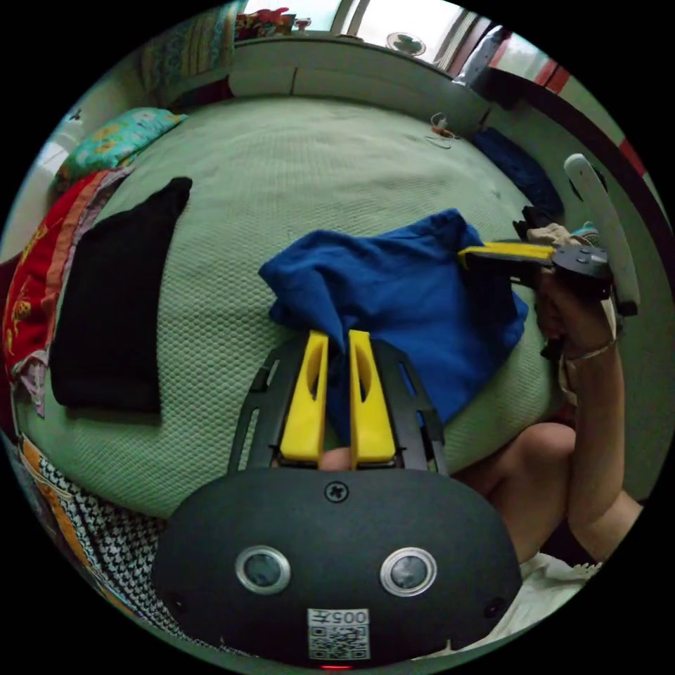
The spot at pixel (x=194, y=199) has a depth from the camera of 20.0 centimeters.
Out of the spot at pixel (x=218, y=298) and the spot at pixel (x=332, y=170), closest to the camera is the spot at pixel (x=218, y=298).
From where the picture was taken, the spot at pixel (x=185, y=397) is about 15.9 centimeters away.
From the viewpoint of this photo, the spot at pixel (x=176, y=375) is 16.0 centimeters away.
The estimated distance from the spot at pixel (x=332, y=170) to the spot at pixel (x=176, y=375) is 38.0 centimeters.
From the lens, the spot at pixel (x=316, y=479) is about 4.9 centimeters away.
The distance from the camera to the spot at pixel (x=234, y=238) is 19.7 centimeters.
